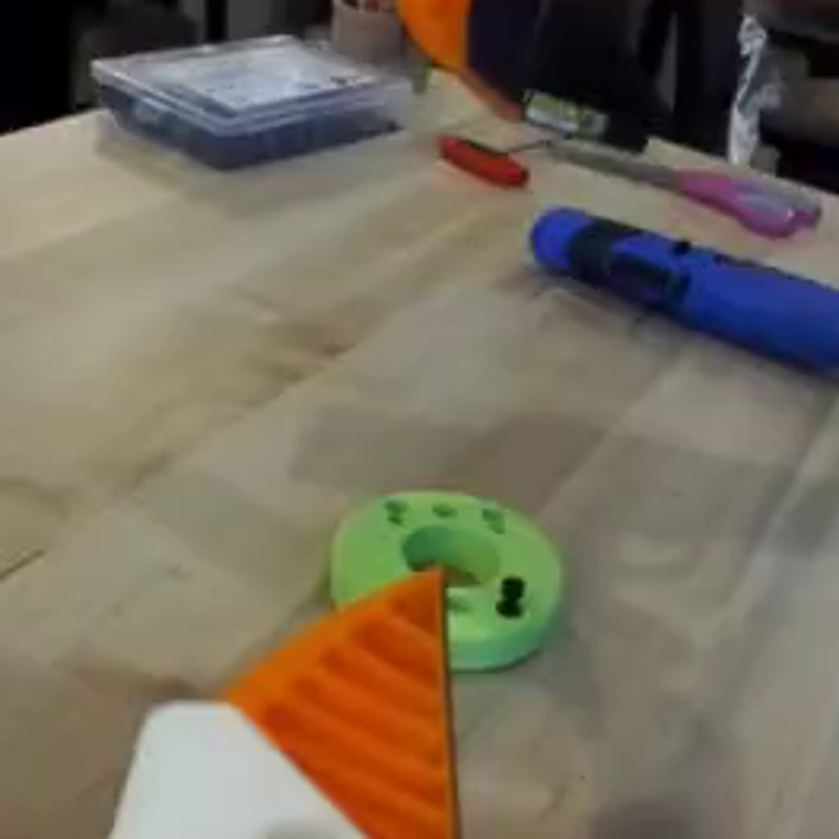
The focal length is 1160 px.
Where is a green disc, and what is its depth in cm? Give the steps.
Pixel: (417, 529)
Edges: (349, 517), (551, 626)
Size in pixels = sqrt((551 - 349)^2 + (626 - 517)^2) = 230 px
Actual size ≈ 9.0 cm
Distance from the camera = focal length * actual size / size in pixels = 1160 * 9.0 / 230 = 45.4 cm
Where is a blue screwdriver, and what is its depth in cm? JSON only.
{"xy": [723, 293], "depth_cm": 65.0}
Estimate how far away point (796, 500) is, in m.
0.55
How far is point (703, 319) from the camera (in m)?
0.67
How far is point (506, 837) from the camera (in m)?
0.36
